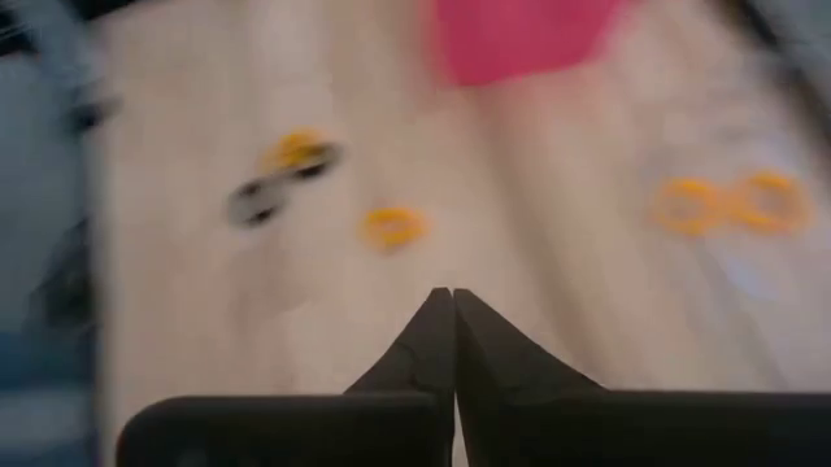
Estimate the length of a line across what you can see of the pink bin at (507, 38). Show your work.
Real size ~ 16.8 cm
Edges: (438, 42), (597, 42)
Apparent size = 597 - 438 = 159 px
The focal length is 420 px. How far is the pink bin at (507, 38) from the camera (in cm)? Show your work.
Distance from the camera = focal length * real size / apparent size = 420 * 16.8 / 159 = 44.4 cm
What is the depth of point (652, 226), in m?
0.378
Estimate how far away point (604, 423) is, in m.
0.038
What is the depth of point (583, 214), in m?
0.392
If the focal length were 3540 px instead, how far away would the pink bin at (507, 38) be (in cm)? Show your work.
Distance from the camera = focal length * real size / apparent size = 3540 * 16.8 / 159 = 374.0 cm
